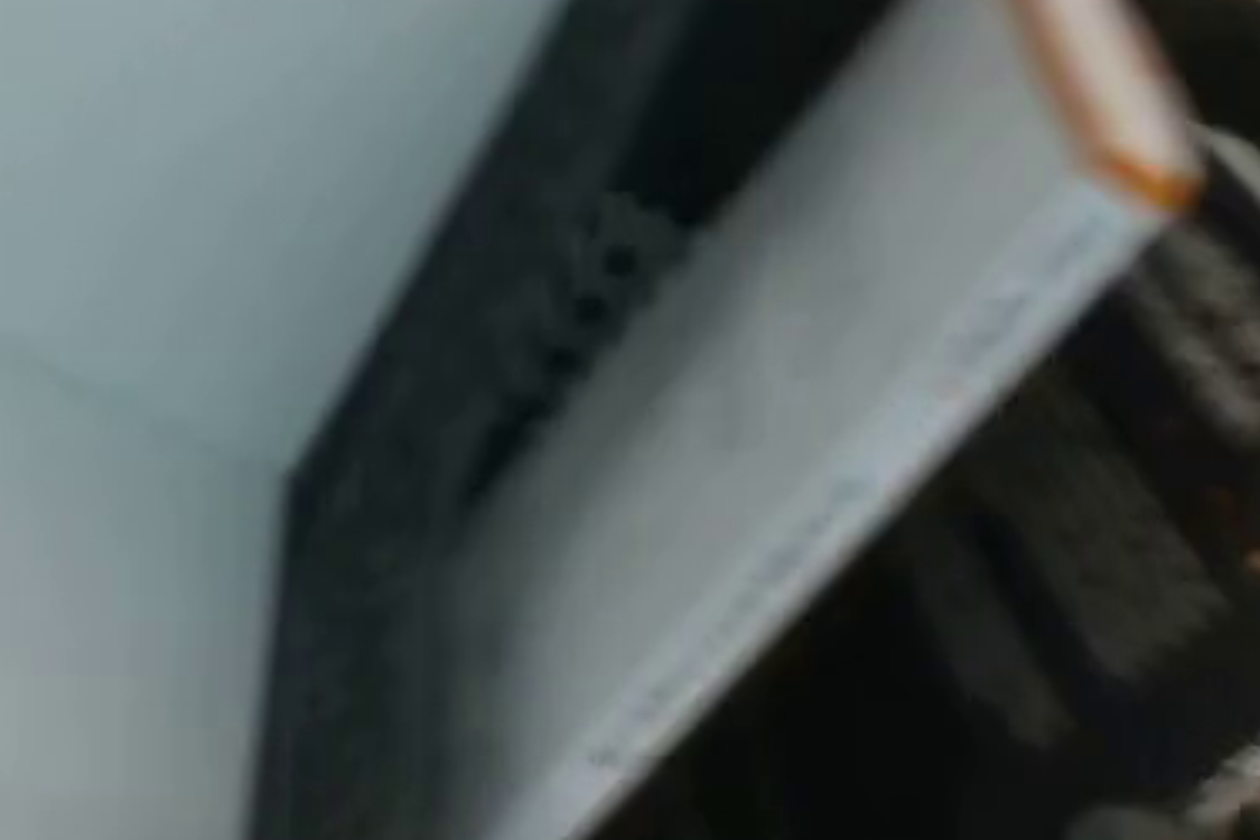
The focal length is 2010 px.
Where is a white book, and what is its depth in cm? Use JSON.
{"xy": [989, 162], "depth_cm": 37.7}
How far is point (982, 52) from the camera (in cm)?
42.3
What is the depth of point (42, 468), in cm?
60.0
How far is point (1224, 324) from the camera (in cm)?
46.0
